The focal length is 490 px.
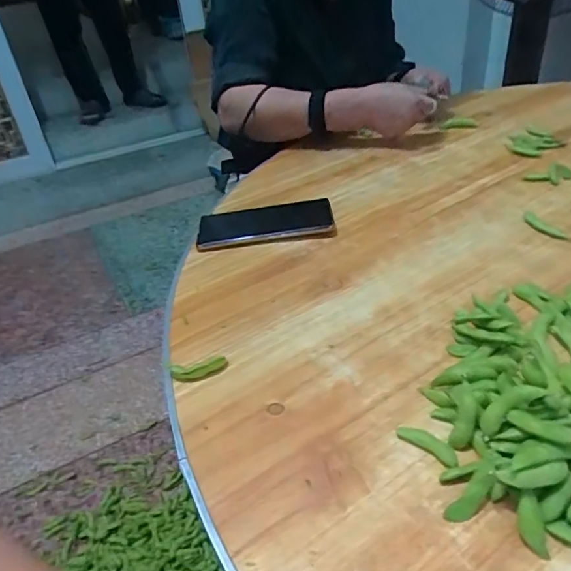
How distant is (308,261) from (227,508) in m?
0.29

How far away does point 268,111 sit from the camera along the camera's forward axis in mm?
747

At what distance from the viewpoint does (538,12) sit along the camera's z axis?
1.12m

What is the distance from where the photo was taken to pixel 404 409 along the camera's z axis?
37.5 centimetres

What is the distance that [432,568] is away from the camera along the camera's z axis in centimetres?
28.3

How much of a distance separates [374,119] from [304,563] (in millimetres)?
604

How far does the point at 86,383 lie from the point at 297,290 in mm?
1121

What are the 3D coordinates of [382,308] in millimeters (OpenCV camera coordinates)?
(92, 22, 467)

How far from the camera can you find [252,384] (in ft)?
1.35

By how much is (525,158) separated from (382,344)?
0.41 m

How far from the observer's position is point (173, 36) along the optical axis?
1.37 metres

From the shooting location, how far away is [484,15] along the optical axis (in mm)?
1575

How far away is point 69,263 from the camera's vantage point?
1.75 m

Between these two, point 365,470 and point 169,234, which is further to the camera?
point 169,234

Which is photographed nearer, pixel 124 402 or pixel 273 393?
pixel 273 393

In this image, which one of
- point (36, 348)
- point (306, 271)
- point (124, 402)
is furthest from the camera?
point (36, 348)

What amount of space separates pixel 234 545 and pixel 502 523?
0.538 feet

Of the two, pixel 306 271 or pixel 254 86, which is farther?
pixel 254 86

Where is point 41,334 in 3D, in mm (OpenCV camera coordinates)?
(-763, 153, 1539)

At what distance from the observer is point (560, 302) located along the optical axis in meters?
0.44

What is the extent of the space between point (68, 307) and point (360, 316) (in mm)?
1370

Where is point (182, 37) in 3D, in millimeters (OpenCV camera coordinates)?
(-292, -702, 1388)

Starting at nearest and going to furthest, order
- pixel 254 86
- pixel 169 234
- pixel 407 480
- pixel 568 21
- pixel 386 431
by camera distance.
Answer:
pixel 407 480
pixel 386 431
pixel 254 86
pixel 568 21
pixel 169 234
